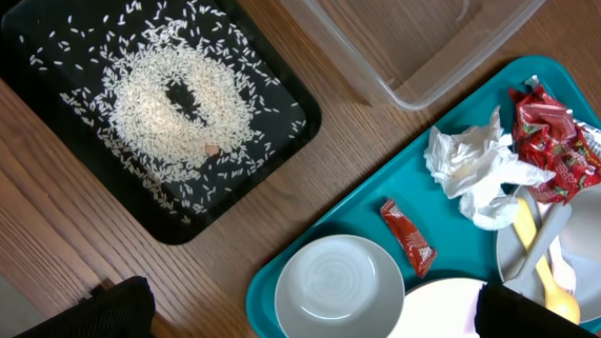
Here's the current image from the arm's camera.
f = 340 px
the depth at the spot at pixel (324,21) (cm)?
24.1 cm
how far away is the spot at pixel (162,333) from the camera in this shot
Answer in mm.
352 mm
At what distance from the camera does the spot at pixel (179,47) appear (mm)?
325 mm
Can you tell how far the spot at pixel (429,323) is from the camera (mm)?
362 mm
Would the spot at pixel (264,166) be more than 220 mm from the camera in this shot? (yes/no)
yes
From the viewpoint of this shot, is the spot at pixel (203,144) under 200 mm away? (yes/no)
no
